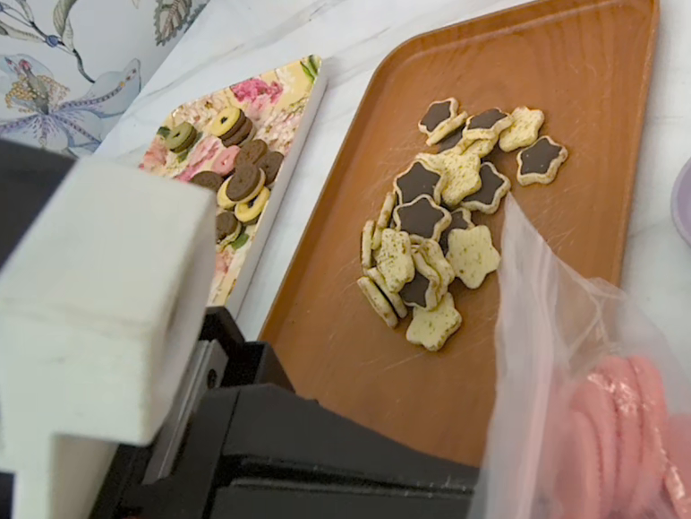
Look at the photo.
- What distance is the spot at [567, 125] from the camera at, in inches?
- Maybe 12.9 in.
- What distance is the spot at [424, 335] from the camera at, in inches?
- Maybe 12.2 in.
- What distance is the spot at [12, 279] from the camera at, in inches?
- Maybe 3.7 in.
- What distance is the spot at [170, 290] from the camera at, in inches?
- Maybe 3.7 in.
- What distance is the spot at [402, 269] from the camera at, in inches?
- Maybe 12.0 in.
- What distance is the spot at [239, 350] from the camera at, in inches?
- Maybe 7.3 in.
